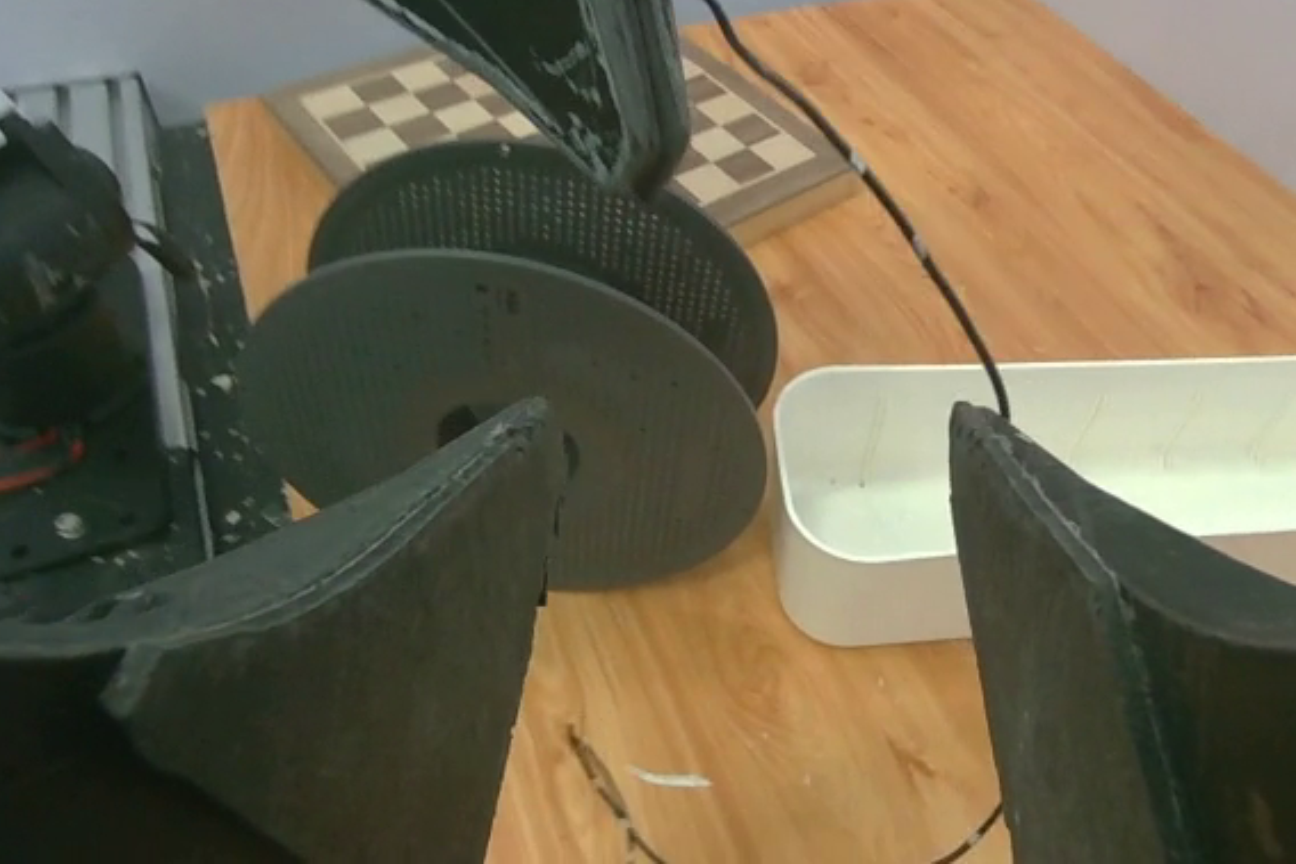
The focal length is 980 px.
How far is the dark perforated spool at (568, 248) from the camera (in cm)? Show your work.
True size ≈ 16.8 cm
Edge pixels: (351, 183), (773, 311)
Apparent size = √((773 − 351)² + (311 − 183)²) = 441 px
Depth = focal length × true size ÷ apparent size = 980 × 16.8 ÷ 441 = 37.3 cm
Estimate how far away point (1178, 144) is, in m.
0.77
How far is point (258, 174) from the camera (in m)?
0.63
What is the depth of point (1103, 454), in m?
0.52
